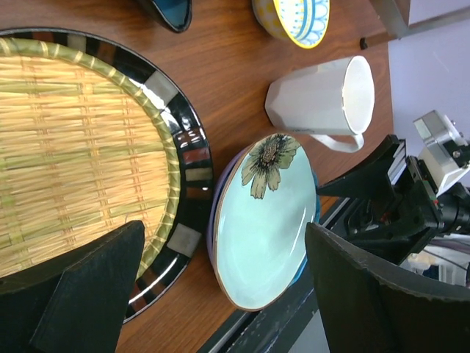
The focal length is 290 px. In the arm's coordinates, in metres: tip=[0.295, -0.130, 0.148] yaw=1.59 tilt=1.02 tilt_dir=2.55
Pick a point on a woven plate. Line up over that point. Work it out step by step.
Woven plate: at (89, 157)
Spot straight below the gripper: (135, 202)
Gap right in the picture ~ -0.033 m
Gap up in the picture ~ 0.035 m
Picture right, in the arm's axes = (cos(yaw), sin(yaw)) = (cos(1.59), sin(1.59)) = (-0.019, 1.000)
Picture up, in the arm's axes = (-sin(yaw), cos(yaw)) = (-1.000, -0.019)
Move = gap right * picture right + gap up * picture up = -0.033 * (-0.019, 1.000) + 0.035 * (-1.000, -0.019) = (-0.034, -0.034) m
New position = tip + move = (0.295, -0.130) + (-0.034, -0.034) = (0.261, -0.164) m
Distance to move = sqrt((-0.034)**2 + (-0.034)**2) = 0.048 m
Lined up before moving (within 0.02 m)? 0.048 >= 0.02, so no
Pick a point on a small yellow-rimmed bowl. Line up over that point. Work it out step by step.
Small yellow-rimmed bowl: at (299, 21)
Spot straight below the gripper: (135, 202)
Gap right in the picture ~ 0.224 m
Gap up in the picture ~ 0.212 m
Picture right, in the arm's axes = (cos(yaw), sin(yaw)) = (cos(1.59), sin(1.59)) = (-0.019, 1.000)
Picture up, in the arm's axes = (-sin(yaw), cos(yaw)) = (-1.000, -0.019)
Move = gap right * picture right + gap up * picture up = 0.224 * (-0.019, 1.000) + 0.212 * (-1.000, -0.019) = (-0.216, 0.220) m
New position = tip + move = (0.295, -0.130) + (-0.216, 0.220) = (0.079, 0.090) m
Distance to move = sqrt((-0.216)**2 + 0.220**2) = 0.308 m
Lined up before moving (within 0.02 m)? 0.308 >= 0.02, so no
